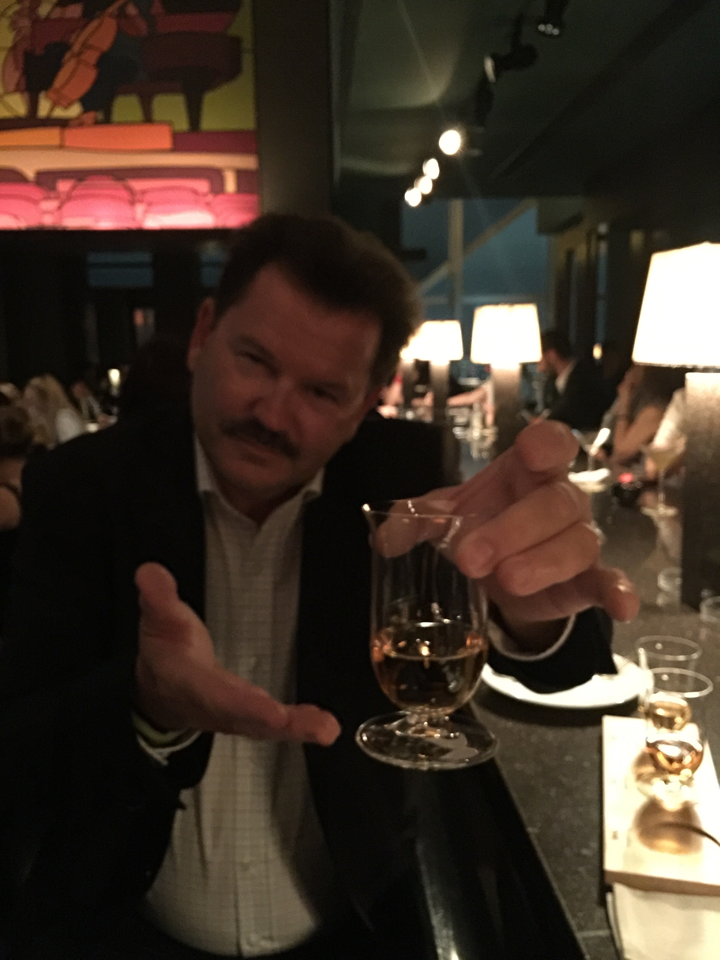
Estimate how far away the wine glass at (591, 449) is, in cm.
255.5
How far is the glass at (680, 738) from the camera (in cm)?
79.0
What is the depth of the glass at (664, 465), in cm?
212.7
